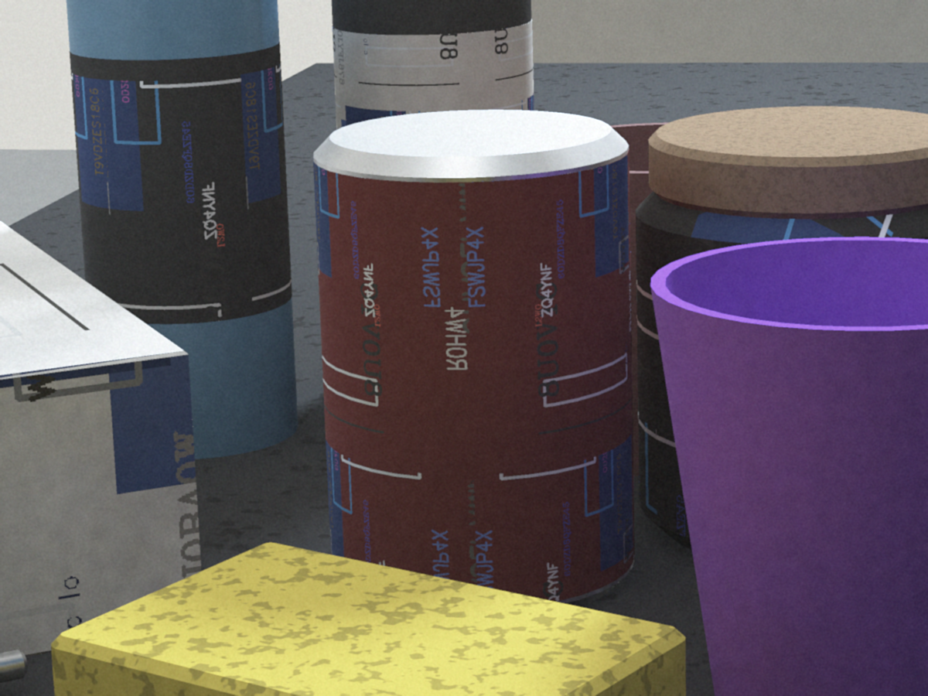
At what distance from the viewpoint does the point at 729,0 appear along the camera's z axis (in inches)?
207.25

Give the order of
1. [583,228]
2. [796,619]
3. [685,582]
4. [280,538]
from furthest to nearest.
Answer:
[280,538] > [685,582] > [583,228] > [796,619]

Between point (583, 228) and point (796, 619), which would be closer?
point (796, 619)

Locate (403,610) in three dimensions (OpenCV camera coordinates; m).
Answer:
(-0.012, 0.051, 0.489)

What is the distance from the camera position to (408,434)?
571mm

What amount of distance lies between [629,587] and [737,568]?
10.3 centimetres

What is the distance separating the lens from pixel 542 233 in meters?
0.559

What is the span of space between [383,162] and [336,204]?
1.7 centimetres

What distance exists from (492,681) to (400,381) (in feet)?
0.423

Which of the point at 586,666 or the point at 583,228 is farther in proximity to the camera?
the point at 583,228

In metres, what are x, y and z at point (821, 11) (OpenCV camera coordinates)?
(0.724, -0.682, 5.071)

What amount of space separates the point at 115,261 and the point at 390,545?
0.169 meters

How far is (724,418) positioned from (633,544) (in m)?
0.122

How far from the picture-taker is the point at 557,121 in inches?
23.54

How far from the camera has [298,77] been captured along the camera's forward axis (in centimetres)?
146.7

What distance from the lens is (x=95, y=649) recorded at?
18.74 inches

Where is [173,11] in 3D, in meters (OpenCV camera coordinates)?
(-0.080, -0.092, 0.687)

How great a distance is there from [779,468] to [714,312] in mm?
33

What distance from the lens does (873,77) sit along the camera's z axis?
139.8 centimetres

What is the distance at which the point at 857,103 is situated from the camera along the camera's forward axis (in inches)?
51.66

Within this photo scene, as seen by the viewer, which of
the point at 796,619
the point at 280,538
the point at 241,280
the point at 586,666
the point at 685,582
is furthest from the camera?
the point at 241,280

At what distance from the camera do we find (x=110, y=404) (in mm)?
565
